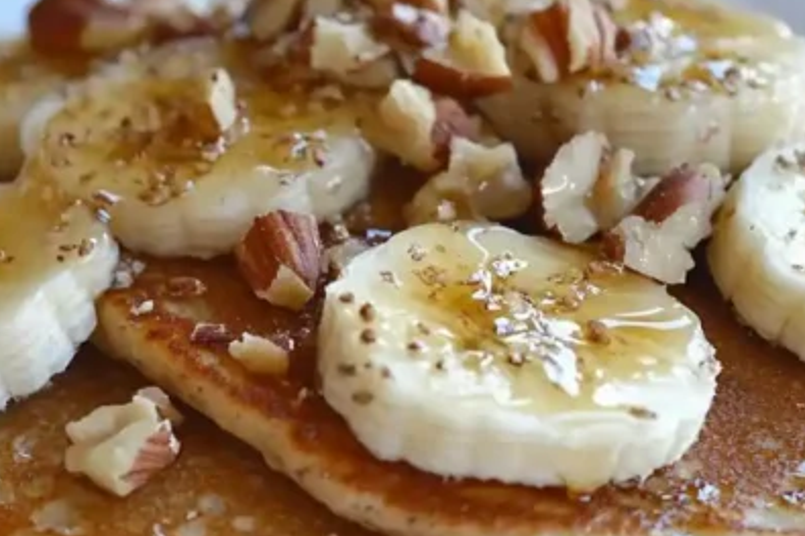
Out of the chopped walnut at (473, 186) and the banana slice at (512, 359), the one that is bigger in person is the banana slice.
